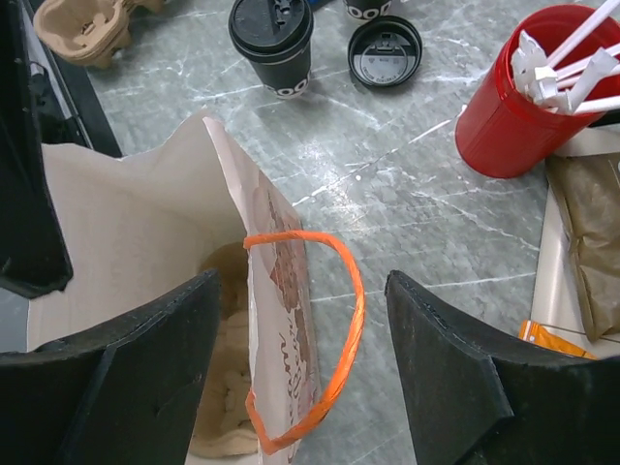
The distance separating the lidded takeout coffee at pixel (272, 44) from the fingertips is 0.313 m.
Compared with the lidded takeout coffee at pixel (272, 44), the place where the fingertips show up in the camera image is lower.
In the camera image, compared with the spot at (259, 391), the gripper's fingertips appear higher.
